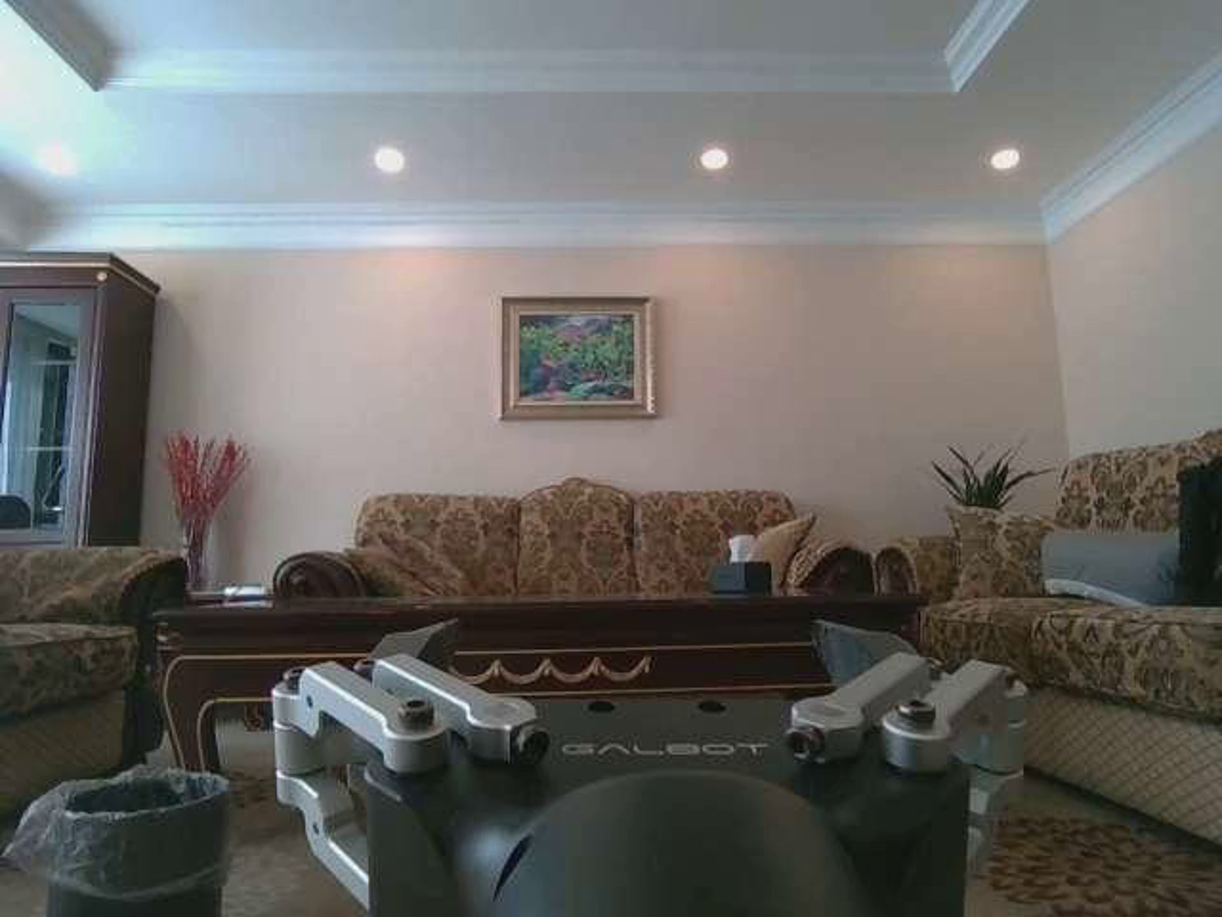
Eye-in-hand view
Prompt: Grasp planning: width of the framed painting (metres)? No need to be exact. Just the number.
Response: 0.8

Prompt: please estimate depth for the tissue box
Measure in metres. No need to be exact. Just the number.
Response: 2.0

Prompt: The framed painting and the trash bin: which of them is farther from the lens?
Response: framed painting

